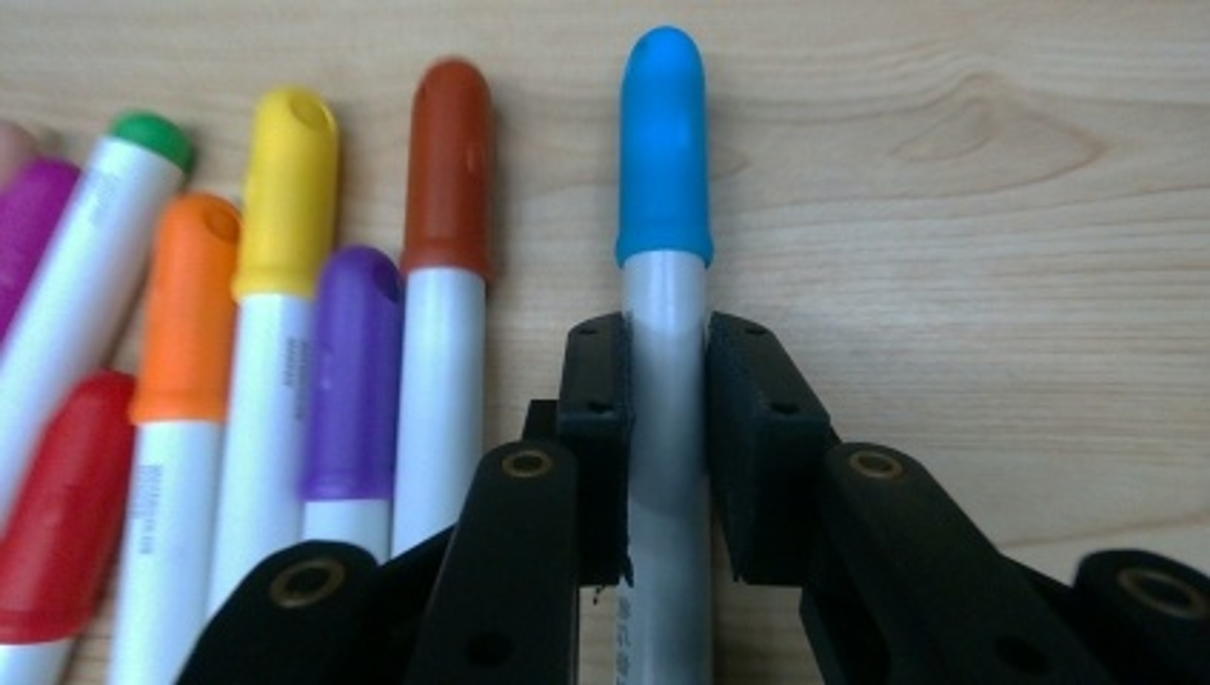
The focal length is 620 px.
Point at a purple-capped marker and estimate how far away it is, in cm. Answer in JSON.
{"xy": [358, 306], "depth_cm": 11.1}
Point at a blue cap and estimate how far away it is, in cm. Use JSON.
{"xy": [666, 172], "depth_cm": 9.5}
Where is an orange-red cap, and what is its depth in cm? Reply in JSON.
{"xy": [452, 107], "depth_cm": 11.9}
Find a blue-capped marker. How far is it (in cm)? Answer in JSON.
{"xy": [666, 249], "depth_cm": 9.3}
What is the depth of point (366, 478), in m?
0.104
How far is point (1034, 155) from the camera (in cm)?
11.9
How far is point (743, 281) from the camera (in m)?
0.119
